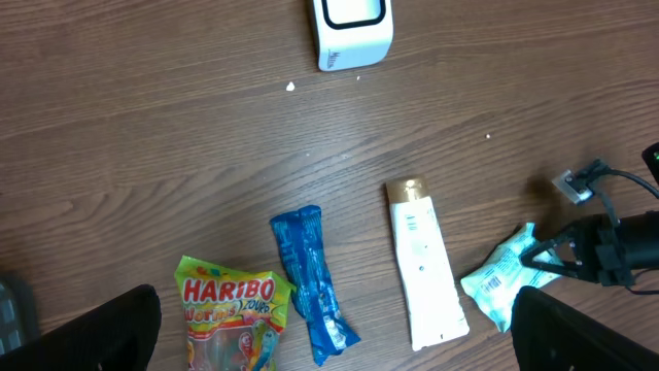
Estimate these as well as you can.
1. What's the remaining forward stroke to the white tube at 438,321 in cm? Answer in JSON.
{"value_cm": 22.7}
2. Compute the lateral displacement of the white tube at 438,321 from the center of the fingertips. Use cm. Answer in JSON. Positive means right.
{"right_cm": 13.3}
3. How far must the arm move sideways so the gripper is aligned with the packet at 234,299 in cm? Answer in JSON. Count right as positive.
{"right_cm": -10.5}
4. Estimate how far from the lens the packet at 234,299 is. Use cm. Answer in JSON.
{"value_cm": 36.3}
